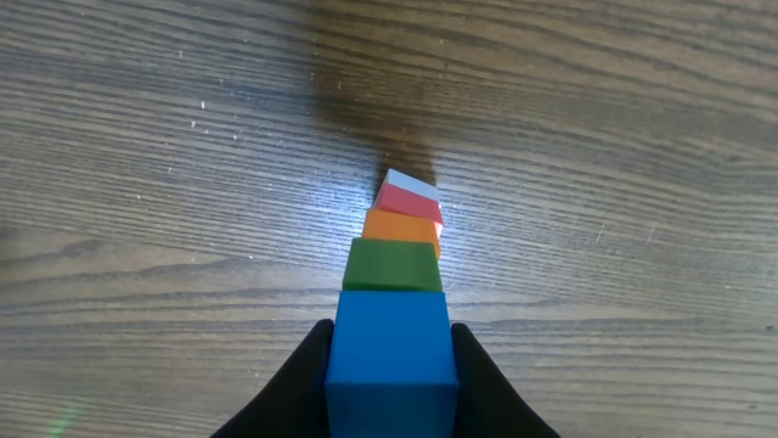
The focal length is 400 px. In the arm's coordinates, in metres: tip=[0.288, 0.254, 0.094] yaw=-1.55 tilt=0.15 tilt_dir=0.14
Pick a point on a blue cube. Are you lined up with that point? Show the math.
Blue cube: at (392, 370)
Where the gripper would land: (388, 345)
Gap right in the picture ≈ 0.001 m
Gap up in the picture ≈ 0.008 m, after correcting for the viewing angle (in raw pixels, the point is below the landing spot)
Picture right, in the arm's axes = (cos(yaw), sin(yaw)) = (cos(-1.55), sin(-1.55)) = (0.021, -1.000)
Picture up, in the arm's axes = (-sin(yaw), cos(yaw)) = (1.000, 0.021)
Move = gap right · picture right + gap up · picture up = 0.001 · (0.021, -1.000) + 0.008 · (1.000, 0.021) = (0.008, -0.001) m
Target = tip + move = (0.288, 0.254) + (0.008, -0.001) = (0.296, 0.253) m
Distance to move = √(0.008² + (-0.001)²) = 0.008 m
Lined up (within 0.02 m)? 0.008 < 0.02, so yes
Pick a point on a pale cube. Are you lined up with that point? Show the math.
Pale cube: at (410, 186)
Where the gripper would land: (388, 345)
Gap right in the picture ≈ 0.007 m
Gap up in the picture ≈ 0.016 m
Picture right, in the arm's axes = (cos(yaw), sin(yaw)) = (cos(-1.55), sin(-1.55)) = (0.021, -1.000)
Picture up, in the arm's axes = (-sin(yaw), cos(yaw)) = (1.000, 0.021)
Move = gap right · picture right + gap up · picture up = 0.007 · (0.021, -1.000) + 0.016 · (1.000, 0.021) = (0.016, -0.007) m
Target = tip + move = (0.288, 0.254) + (0.016, -0.007) = (0.304, 0.247) m
Distance to move = √(0.016² + (-0.007)²) = 0.017 m
Lined up (within 0.02 m)? 0.017 < 0.02, so yes
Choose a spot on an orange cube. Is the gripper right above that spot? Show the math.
Orange cube: at (401, 228)
Where the gripper would land: (388, 345)
Gap right in the picture ≈ 0.003 m
Gap up in the picture ≈ 0.012 m
Picture right, in the arm's axes = (cos(yaw), sin(yaw)) = (cos(-1.55), sin(-1.55)) = (0.021, -1.000)
Picture up, in the arm's axes = (-sin(yaw), cos(yaw)) = (1.000, 0.021)
Move = gap right · picture right + gap up · picture up = 0.003 · (0.021, -1.000) + 0.012 · (1.000, 0.021) = (0.012, -0.003) m
Target = tip + move = (0.288, 0.254) + (0.012, -0.003) = (0.300, 0.251) m
Distance to move = √(0.012² + (-0.003)²) = 0.012 m
Lined up (within 0.02 m)? 0.012 < 0.02, so yes
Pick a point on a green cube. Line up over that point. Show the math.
Green cube: at (392, 267)
Where the gripper would land: (388, 345)
Gap right in the picture ≈ 0.000 m
Gap up in the picture ≈ 0.012 m
Picture right, in the arm's axes = (cos(yaw), sin(yaw)) = (cos(-1.55), sin(-1.55)) = (0.021, -1.000)
Picture up, in the arm's axes = (-sin(yaw), cos(yaw)) = (1.000, 0.021)
Move = gap right · picture right + gap up · picture up = 0.000 · (0.021, -1.000) + 0.012 · (1.000, 0.021) = (0.012, 0.000) m
Target = tip + move = (0.288, 0.254) + (0.012, 0.000) = (0.300, 0.254) m
Distance to move = √(0.012² + 0.000²) = 0.012 m
Lined up before the move (within 0.02 m)? 0.012 < 0.02, so yes
